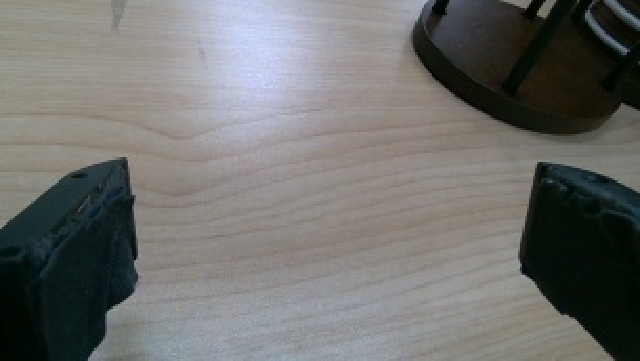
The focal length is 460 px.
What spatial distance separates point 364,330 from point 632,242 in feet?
0.232

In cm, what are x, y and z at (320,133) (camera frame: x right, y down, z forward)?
(0.0, -1.8, 17.4)

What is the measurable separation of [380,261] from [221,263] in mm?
49

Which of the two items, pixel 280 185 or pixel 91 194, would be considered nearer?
pixel 91 194

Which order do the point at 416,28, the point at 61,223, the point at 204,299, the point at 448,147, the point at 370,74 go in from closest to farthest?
the point at 61,223
the point at 204,299
the point at 448,147
the point at 370,74
the point at 416,28

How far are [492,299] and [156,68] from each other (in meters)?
0.144

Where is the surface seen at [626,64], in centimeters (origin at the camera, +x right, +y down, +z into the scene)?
(14.5, -5.6, 22.7)

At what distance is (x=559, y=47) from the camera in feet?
0.832

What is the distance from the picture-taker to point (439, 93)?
215 mm

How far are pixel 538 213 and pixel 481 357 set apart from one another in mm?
58

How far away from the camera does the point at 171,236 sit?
0.415 ft

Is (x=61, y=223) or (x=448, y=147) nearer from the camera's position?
(x=61, y=223)

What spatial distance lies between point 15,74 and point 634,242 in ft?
0.588

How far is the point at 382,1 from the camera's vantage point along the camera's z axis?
0.265 meters

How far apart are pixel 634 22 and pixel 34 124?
0.931 feet

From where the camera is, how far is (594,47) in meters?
0.266

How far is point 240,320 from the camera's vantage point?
4.59 inches

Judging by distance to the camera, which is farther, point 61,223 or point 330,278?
point 330,278

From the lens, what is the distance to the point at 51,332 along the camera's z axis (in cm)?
6.1

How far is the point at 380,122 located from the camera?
0.188 m

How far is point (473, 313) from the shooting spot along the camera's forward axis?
0.139m

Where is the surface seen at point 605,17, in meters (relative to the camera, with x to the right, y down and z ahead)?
(0.158, -0.090, 0.264)

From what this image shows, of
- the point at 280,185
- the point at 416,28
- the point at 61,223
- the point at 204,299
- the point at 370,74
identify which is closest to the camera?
the point at 61,223
